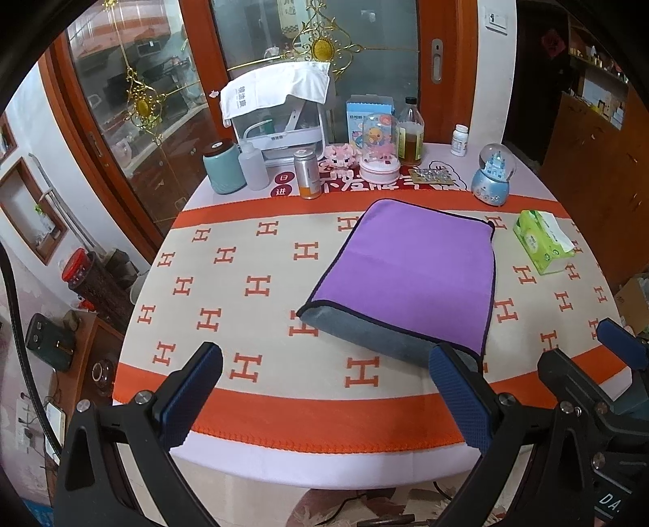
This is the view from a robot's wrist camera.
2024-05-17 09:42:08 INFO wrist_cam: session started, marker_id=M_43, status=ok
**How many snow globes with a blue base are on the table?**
There is one snow globe with a blue base on the table.

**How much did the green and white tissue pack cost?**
The photo doesn't show what the tissue pack cost, so I can't tell.

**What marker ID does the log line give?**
The marker ID is M_43.

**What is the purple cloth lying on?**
The purple cloth is lying on the orange-and-cream tablecloth.

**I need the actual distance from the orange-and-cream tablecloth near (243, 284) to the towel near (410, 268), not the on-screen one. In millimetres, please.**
300 millimetres

